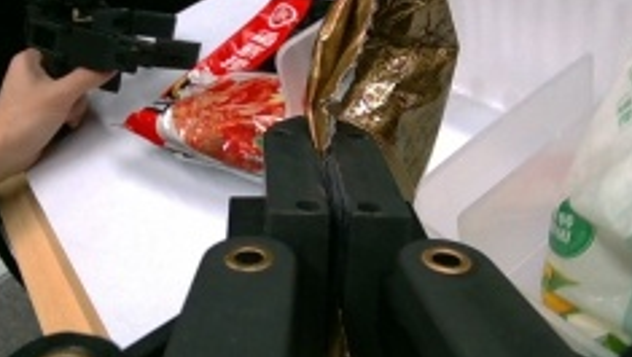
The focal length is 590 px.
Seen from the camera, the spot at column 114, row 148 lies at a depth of 45.6 cm.
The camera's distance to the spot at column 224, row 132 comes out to 36.8 cm.
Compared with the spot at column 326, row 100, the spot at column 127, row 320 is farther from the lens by 22.5 cm.
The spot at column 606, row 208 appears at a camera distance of 19.4 cm.
